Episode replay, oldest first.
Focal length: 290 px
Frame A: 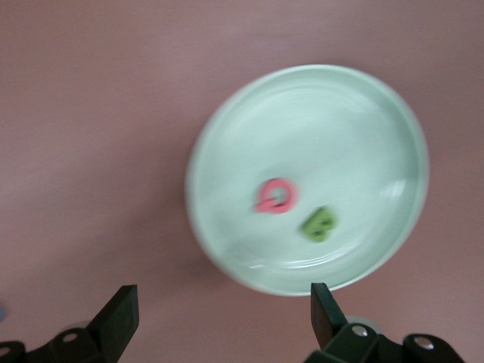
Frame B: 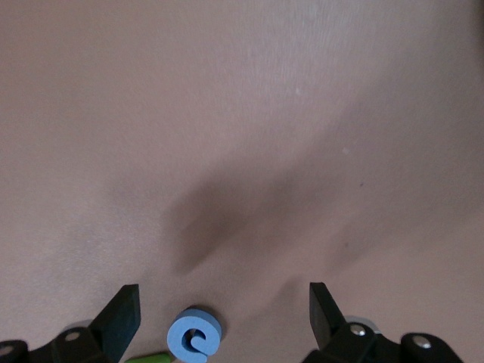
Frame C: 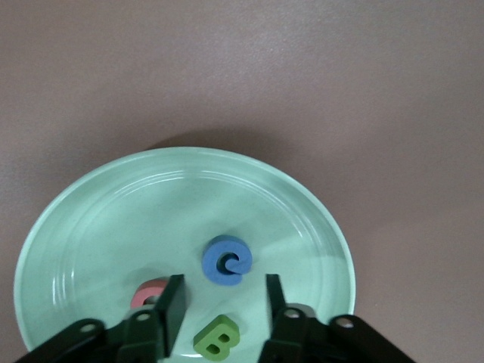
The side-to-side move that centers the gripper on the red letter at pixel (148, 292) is 5.0 centimetres left.
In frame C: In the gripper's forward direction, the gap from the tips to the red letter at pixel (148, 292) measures 2.2 centimetres.
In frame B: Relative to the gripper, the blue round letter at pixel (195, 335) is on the left.
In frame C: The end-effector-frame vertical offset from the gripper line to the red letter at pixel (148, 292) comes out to 1.3 centimetres down.
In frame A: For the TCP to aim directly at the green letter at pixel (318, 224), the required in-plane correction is 8.0 centimetres right and 0.9 centimetres up.
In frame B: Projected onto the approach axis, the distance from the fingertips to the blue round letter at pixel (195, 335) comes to 1.0 centimetres.
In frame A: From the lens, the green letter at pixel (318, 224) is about 27.0 centimetres away.
